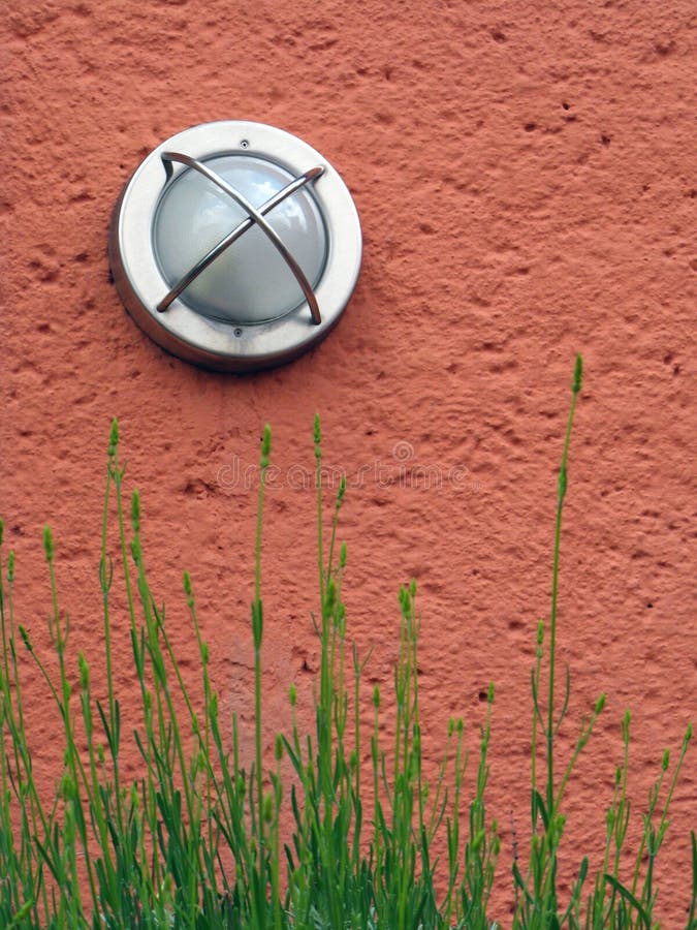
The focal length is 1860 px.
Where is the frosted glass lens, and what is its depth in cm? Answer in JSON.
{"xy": [250, 254], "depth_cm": 189.6}
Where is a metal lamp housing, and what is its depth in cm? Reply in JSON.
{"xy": [239, 253], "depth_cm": 189.3}
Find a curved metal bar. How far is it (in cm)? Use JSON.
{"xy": [254, 218], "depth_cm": 186.3}
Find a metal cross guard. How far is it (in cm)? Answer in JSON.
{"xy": [242, 228], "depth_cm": 186.7}
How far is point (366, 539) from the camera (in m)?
1.957
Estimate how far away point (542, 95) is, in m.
2.021
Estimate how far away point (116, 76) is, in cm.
194.8
